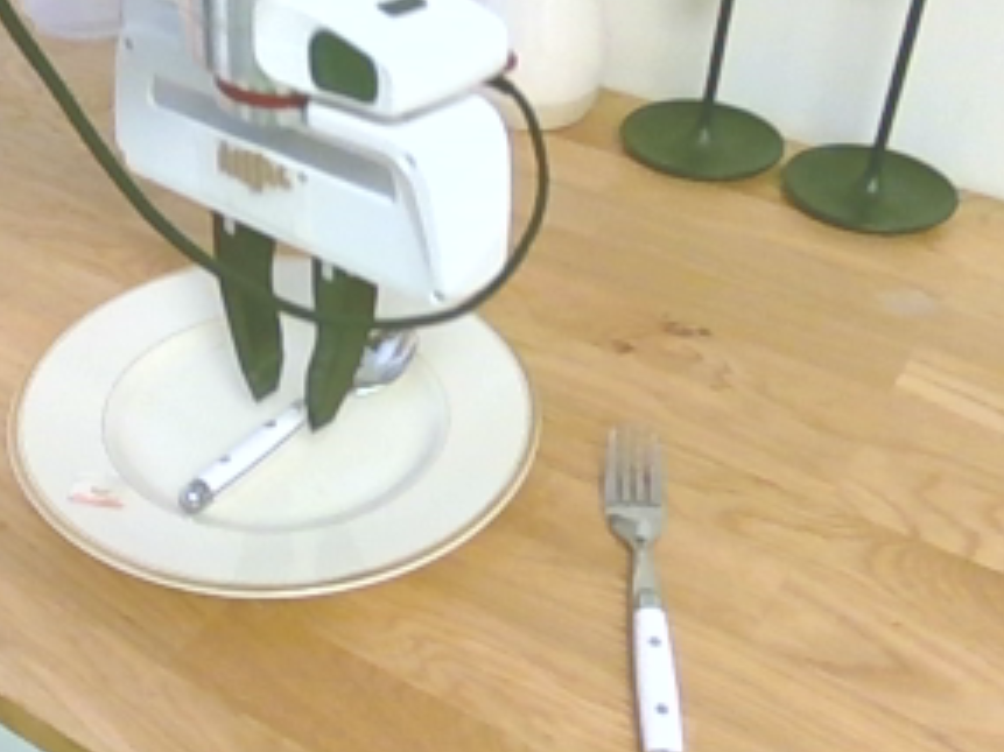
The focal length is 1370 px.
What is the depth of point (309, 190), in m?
0.551
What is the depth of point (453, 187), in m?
0.497
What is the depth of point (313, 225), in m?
0.558
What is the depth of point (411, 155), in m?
0.493
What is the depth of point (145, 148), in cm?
61.7
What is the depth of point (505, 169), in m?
0.517
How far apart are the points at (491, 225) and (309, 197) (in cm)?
7.8
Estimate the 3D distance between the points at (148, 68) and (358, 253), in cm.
13.1
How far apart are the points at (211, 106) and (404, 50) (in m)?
0.120
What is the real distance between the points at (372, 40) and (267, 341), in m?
0.181
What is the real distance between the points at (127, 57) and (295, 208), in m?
0.109
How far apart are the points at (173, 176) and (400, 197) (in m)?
0.136
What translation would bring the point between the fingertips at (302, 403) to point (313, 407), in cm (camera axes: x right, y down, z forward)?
0.5, 0.1, -2.2
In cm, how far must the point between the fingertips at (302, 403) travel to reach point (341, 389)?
3.0
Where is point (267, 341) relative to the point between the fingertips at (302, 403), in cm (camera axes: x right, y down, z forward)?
-1.6, -2.9, -1.5
